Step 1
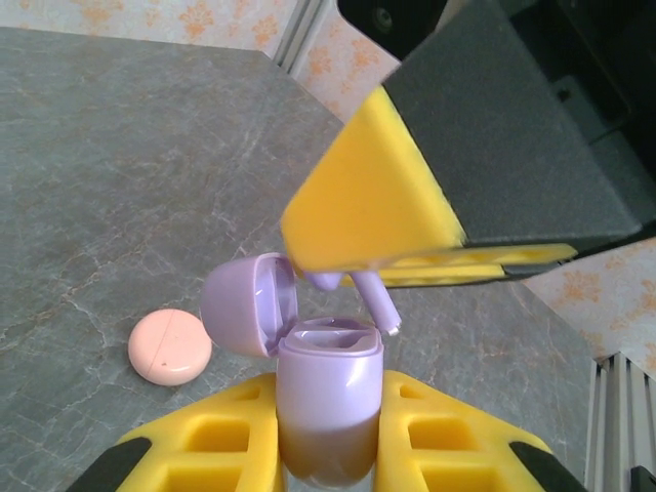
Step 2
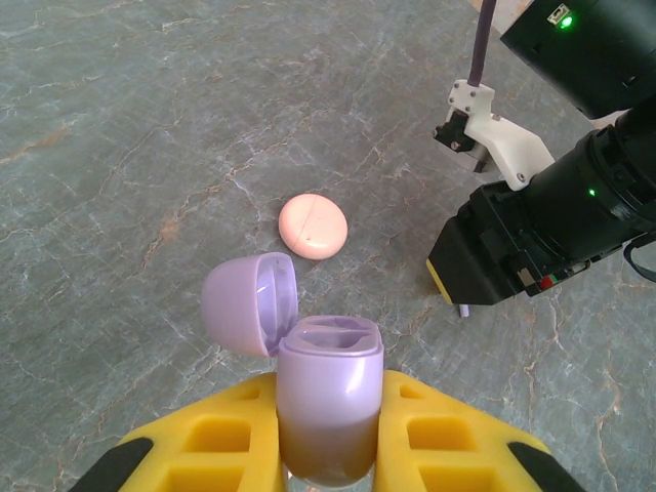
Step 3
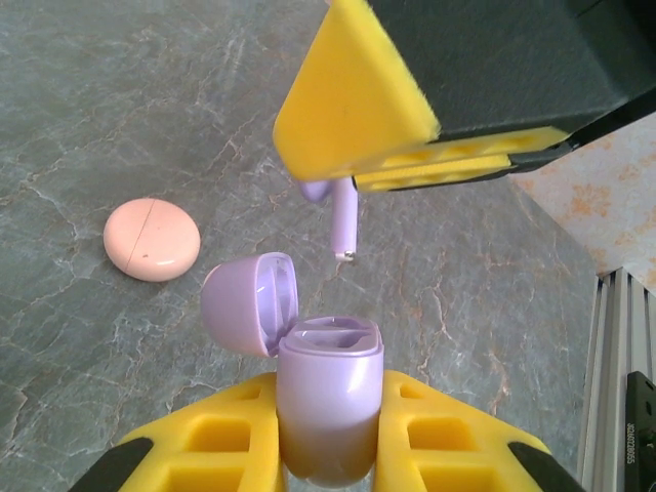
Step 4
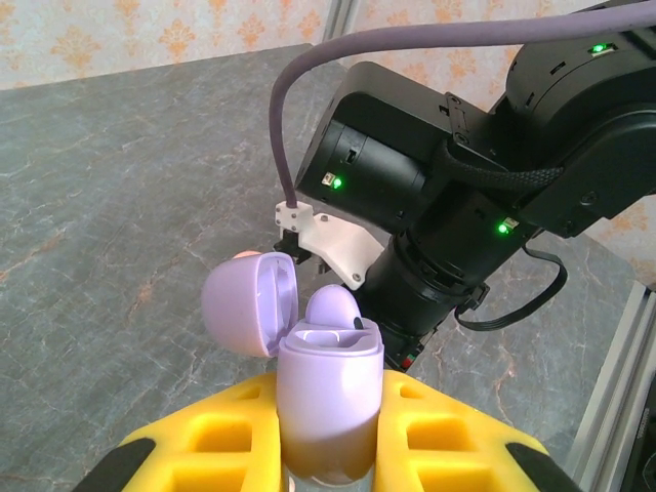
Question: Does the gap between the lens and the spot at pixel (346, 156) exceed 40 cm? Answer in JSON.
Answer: {"answer": false}

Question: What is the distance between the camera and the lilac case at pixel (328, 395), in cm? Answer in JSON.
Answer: {"answer_cm": 6.7}

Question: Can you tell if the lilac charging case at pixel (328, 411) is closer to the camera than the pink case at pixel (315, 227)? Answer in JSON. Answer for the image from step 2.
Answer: {"answer": true}

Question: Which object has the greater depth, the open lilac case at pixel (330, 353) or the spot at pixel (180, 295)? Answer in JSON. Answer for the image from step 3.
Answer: {"answer": "spot at pixel (180, 295)"}

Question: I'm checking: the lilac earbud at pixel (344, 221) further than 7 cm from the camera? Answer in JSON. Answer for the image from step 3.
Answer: {"answer": true}

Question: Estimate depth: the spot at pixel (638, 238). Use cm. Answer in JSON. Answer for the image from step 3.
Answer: {"answer_cm": 55.1}

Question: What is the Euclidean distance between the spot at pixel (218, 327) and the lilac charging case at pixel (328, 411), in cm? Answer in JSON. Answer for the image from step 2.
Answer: {"answer_cm": 2.6}

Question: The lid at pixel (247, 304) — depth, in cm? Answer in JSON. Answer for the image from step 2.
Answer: {"answer_cm": 7.2}

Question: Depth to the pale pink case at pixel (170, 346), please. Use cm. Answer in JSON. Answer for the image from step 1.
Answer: {"answer_cm": 24.2}

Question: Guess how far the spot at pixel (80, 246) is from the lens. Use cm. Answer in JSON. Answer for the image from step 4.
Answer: {"answer_cm": 36.8}

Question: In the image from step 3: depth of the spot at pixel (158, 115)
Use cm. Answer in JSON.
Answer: {"answer_cm": 29.3}

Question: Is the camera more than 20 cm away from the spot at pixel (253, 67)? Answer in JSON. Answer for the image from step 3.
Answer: {"answer": true}

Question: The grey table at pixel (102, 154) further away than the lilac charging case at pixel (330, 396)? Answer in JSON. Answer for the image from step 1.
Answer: {"answer": true}

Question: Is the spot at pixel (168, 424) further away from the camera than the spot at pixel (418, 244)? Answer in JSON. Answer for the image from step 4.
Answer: {"answer": false}

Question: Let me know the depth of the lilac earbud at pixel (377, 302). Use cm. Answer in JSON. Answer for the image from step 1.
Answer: {"answer_cm": 8.9}

